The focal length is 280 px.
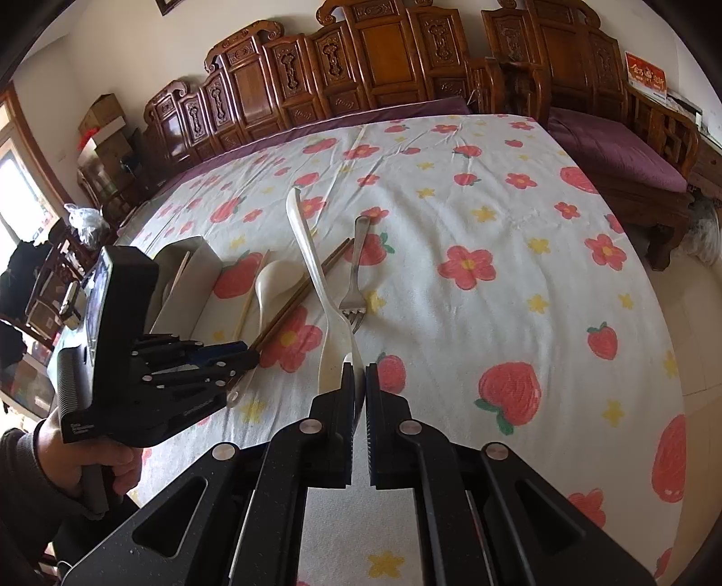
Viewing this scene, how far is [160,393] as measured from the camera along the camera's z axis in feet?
0.429

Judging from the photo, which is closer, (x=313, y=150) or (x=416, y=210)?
(x=416, y=210)

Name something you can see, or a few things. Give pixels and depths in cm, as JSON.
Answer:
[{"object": "white spoon", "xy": [316, 271], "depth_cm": 15.4}]

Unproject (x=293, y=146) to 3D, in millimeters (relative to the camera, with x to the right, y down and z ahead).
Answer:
(-162, -386, 589)

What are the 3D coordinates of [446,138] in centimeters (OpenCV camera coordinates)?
(15.8, -30.2, 42.4)

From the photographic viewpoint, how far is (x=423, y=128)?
0.474 metres

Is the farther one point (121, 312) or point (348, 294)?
point (348, 294)

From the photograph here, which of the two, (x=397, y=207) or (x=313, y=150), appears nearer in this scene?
(x=397, y=207)

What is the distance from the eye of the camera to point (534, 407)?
0.159m

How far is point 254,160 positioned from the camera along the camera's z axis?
0.620 meters

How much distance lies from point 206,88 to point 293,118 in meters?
0.635

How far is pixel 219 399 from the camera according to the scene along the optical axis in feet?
0.525

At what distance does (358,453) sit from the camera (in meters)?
0.178

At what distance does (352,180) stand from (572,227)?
316 mm

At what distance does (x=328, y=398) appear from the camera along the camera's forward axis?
9.9cm

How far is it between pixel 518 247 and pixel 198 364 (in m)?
0.314

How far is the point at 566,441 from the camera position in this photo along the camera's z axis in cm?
13.6

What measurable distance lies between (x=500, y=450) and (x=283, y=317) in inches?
9.10
